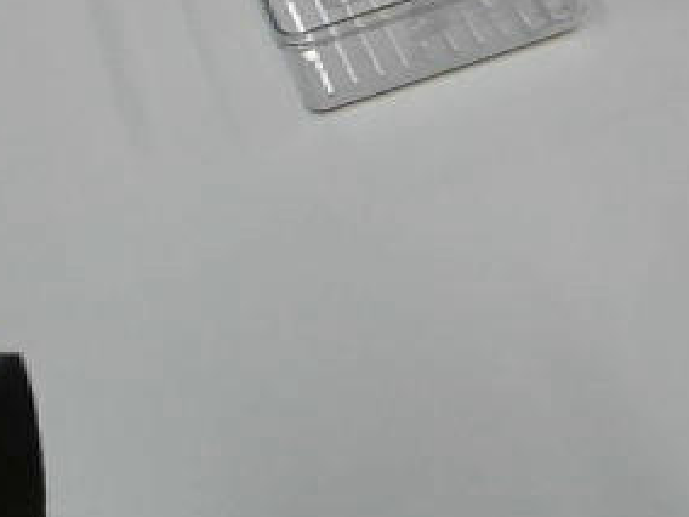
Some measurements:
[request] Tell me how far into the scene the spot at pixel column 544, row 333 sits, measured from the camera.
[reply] 16.1in.
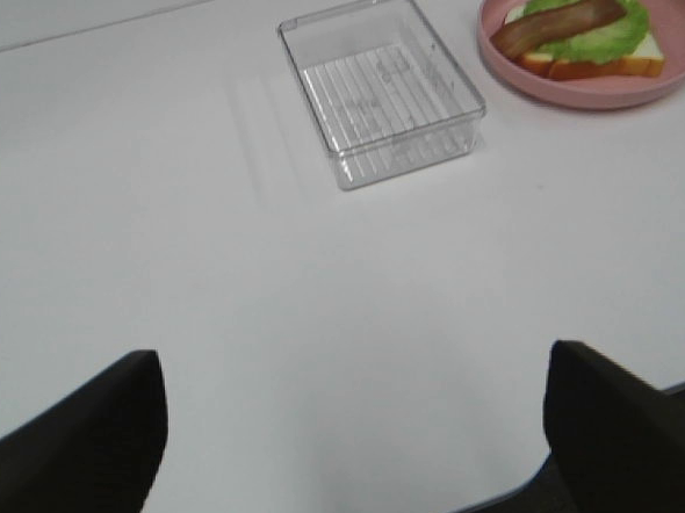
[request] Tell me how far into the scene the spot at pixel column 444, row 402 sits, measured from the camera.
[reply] 14.5in.
